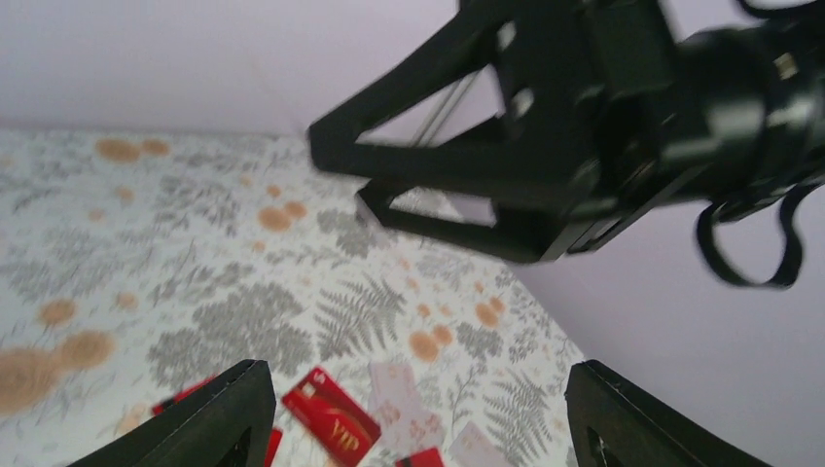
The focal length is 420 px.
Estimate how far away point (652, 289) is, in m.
0.666
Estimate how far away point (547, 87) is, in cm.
10.3
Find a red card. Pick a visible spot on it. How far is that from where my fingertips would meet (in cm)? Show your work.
Where the fingertips would meet: pixel (422, 384), depth ≈ 9.5 cm
Red card: pixel (325, 409), depth ≈ 38.4 cm
Ahead = object depth − fingertip depth = 38.4 − 9.5 = 28.9 cm
Right of the fingertips ≈ -8.3 cm
Down from the fingertips ≈ 12.7 cm
Total distance = √(ahead² + right² + down²) = √(28.9² + (-8.3)² + 12.7²) = 32.6 cm
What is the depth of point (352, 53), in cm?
60.5
